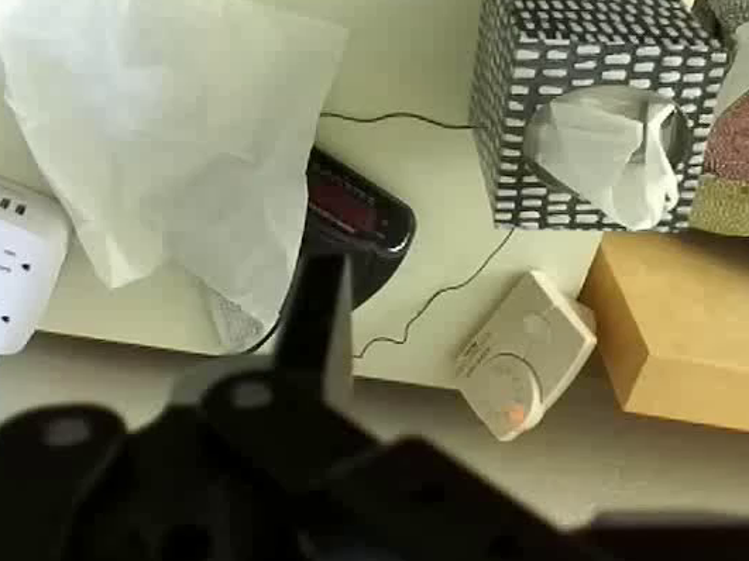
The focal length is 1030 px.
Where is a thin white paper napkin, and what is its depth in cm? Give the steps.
Location: (164, 117)
Edge pixels: (15, 116), (304, 182)
Apparent span = √((304 − 15)² + (182 − 116)²) = 296 px
Real span ≈ 18.4 cm
Distance from the camera = focal length × real span / apparent span = 1030 × 18.4 / 296 = 64.0 cm
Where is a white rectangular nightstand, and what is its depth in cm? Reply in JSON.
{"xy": [398, 33], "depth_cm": 64.9}
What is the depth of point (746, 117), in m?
0.753
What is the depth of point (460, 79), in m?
0.669
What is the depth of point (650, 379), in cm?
68.2
